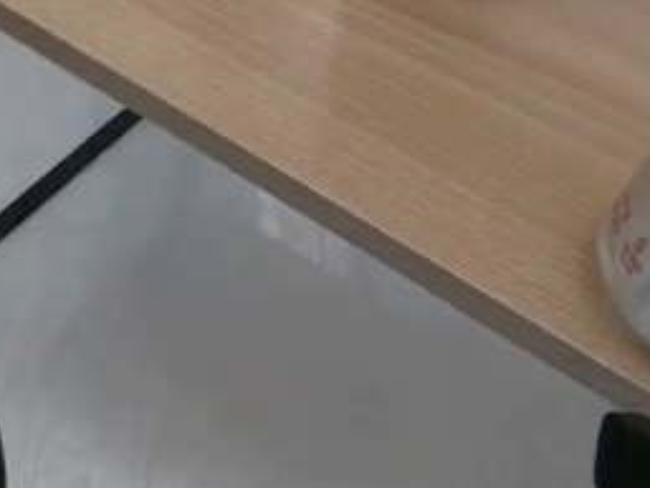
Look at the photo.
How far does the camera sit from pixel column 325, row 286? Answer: Around 39.7 centimeters
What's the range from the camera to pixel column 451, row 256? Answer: Around 22.7 centimeters
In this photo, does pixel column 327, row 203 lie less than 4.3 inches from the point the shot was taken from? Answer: No
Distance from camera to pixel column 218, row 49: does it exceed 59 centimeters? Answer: No
